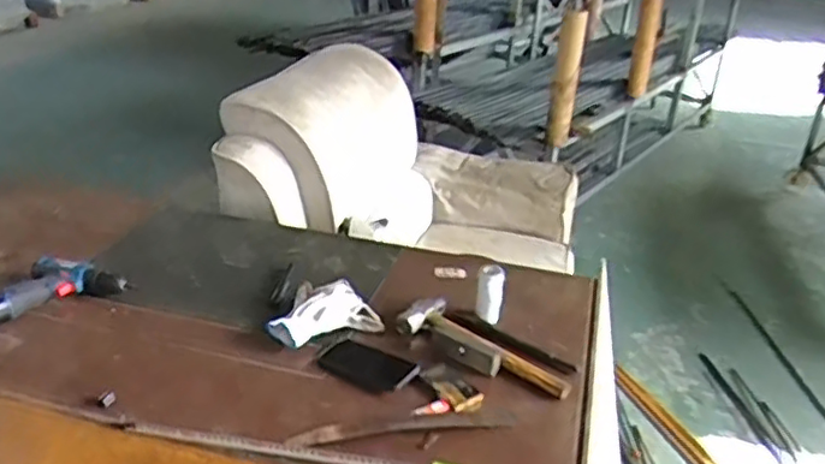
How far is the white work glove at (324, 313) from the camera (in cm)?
126.7
